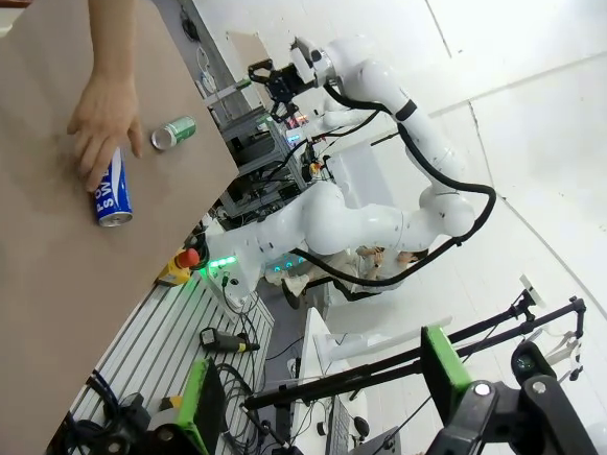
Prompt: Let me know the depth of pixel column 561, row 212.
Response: 3.215m

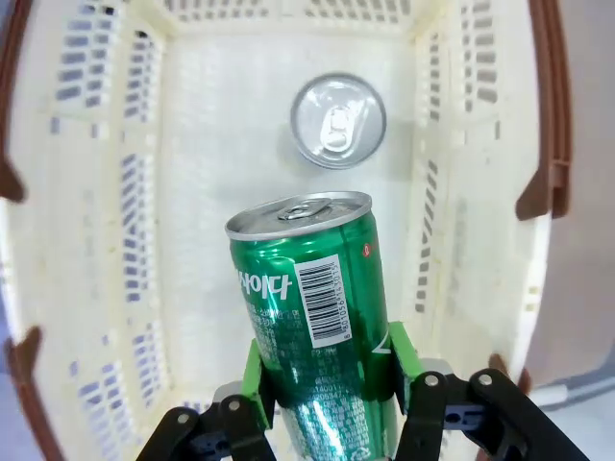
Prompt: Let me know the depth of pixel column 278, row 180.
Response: 0.300m

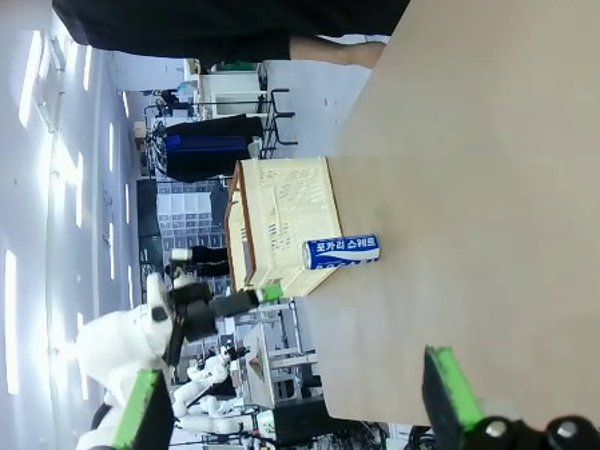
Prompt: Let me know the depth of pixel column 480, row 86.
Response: 0.531m

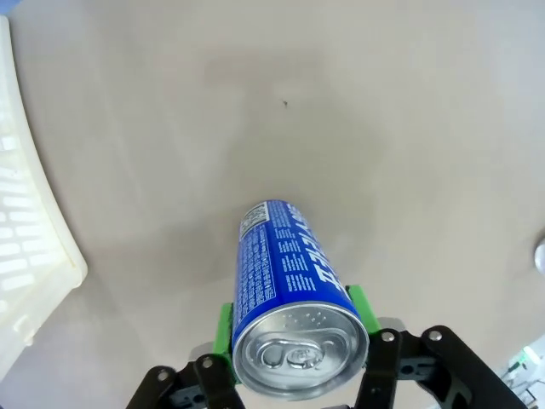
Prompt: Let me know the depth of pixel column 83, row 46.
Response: 0.174m

